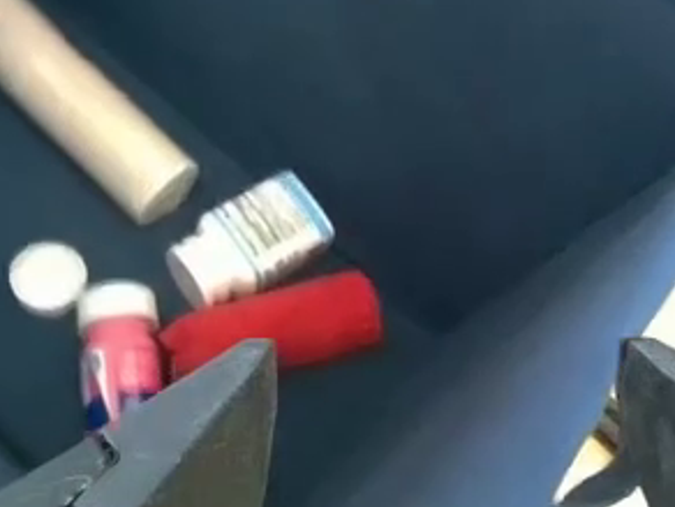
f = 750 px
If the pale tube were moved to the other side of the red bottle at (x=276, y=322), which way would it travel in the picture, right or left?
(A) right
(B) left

(A)

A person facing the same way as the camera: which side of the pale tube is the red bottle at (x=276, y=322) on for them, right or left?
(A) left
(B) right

(B)

